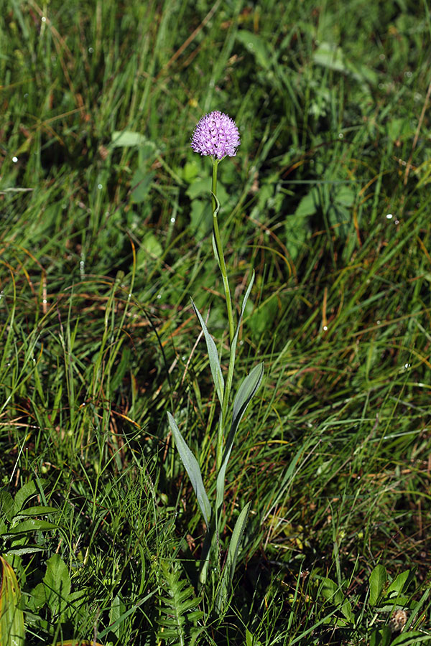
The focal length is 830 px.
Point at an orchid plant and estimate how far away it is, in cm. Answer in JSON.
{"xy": [221, 146], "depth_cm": 62.8}
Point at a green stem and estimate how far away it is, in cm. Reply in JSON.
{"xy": [228, 310], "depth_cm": 65.5}
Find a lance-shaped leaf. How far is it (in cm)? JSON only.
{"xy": [237, 418], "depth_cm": 67.5}
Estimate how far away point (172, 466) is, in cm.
77.8
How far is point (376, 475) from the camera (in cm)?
81.7
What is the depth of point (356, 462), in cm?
82.9
